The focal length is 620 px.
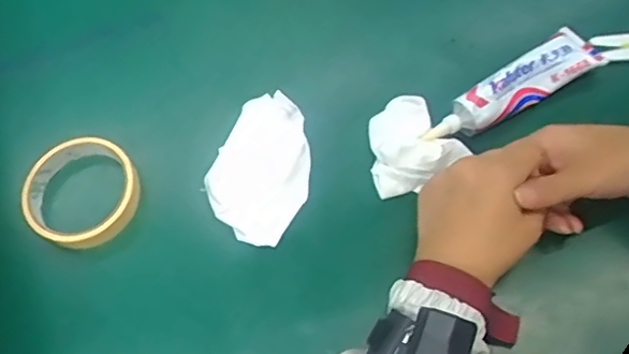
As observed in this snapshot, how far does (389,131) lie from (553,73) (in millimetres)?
148

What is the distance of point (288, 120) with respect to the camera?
51.6cm

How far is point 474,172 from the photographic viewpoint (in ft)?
1.35

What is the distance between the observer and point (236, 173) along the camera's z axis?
0.49 metres

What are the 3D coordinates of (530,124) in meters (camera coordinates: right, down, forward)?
(0.175, -0.042, 0.501)

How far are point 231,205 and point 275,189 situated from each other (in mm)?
38

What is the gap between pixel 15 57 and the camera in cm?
58.3

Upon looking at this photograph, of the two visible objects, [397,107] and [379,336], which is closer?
[379,336]

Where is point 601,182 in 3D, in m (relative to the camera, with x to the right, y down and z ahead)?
(0.190, 0.004, 0.410)

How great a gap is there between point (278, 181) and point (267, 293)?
8.9 centimetres

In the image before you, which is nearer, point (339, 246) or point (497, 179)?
point (497, 179)

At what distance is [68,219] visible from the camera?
1.588 ft

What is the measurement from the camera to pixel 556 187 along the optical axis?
0.41 meters

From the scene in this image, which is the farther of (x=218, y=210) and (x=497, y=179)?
(x=218, y=210)

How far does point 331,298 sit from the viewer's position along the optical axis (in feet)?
1.49

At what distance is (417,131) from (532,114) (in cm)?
10.5

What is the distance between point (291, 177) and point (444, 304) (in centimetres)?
16.8

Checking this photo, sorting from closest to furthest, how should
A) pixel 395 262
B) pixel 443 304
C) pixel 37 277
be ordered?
pixel 443 304 → pixel 395 262 → pixel 37 277

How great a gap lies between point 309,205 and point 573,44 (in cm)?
26.0

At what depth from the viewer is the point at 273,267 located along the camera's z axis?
1.530 feet

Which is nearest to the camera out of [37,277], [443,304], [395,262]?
[443,304]

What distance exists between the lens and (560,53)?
1.671 feet

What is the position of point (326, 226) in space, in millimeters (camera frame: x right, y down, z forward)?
(10, 38, 477)
